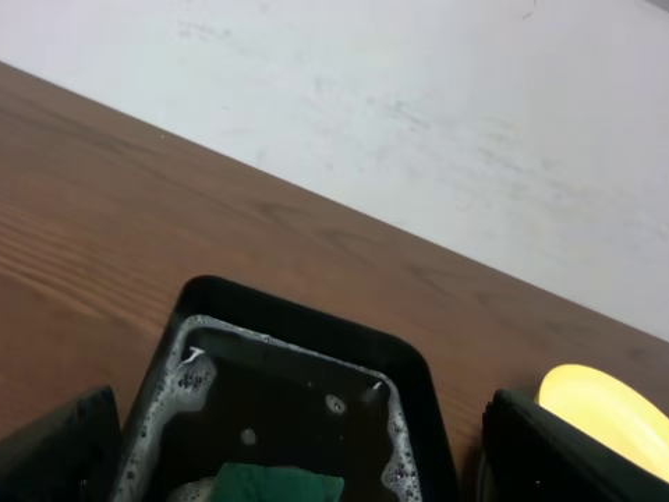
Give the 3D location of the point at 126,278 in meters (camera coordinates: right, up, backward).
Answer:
(-0.160, -0.021, -0.337)

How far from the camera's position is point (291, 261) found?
0.455 metres

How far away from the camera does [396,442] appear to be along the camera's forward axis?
12.17 inches

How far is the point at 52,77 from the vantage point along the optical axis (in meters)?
0.555

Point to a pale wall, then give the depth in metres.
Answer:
[439,113], 0.571 metres

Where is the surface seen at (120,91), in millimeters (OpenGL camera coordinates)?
(-276, 206, -562)

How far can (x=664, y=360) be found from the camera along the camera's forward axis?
0.653 m

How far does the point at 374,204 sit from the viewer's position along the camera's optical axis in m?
0.627

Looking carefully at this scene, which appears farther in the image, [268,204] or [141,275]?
[268,204]

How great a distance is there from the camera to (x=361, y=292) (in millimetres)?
464

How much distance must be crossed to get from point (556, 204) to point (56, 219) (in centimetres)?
58.8

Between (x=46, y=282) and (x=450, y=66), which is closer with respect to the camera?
(x=46, y=282)

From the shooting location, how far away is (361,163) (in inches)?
23.66

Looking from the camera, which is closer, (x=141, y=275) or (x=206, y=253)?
(x=141, y=275)

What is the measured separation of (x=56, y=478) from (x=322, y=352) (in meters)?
0.282

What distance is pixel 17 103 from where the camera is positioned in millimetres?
478

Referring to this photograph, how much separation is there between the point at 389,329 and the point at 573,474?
0.366 metres

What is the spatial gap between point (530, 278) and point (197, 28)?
56.0 cm

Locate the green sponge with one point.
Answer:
[278, 484]
